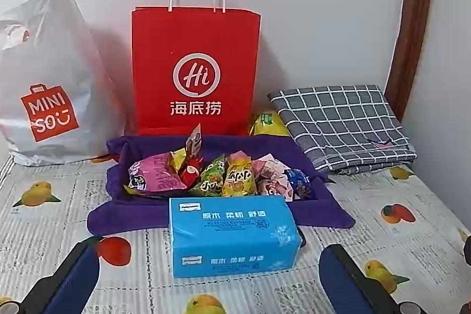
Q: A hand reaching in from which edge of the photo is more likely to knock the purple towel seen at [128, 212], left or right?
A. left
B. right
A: A.
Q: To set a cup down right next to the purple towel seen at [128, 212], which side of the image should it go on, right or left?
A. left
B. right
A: A.
